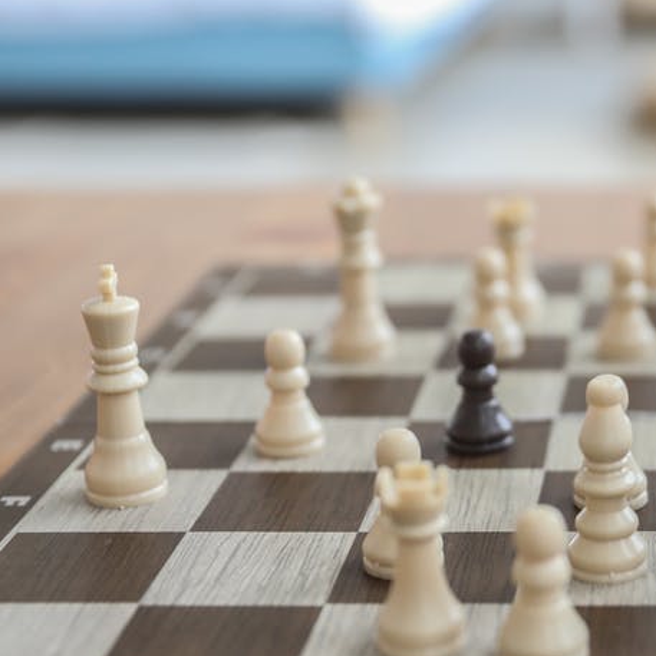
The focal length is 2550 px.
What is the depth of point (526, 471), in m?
0.65
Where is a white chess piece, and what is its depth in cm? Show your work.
Position in the image: (119, 405)
Edges: (105, 264), (128, 507)
Size in the image = √((128 - 105)² + (507 - 264)²) = 244 px
Real size ≈ 6.0 cm
Depth = focal length · real size / size in the image = 2550 · 6.0 / 244 = 62.7 cm
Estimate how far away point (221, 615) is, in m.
0.56
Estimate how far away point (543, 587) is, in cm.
53.8
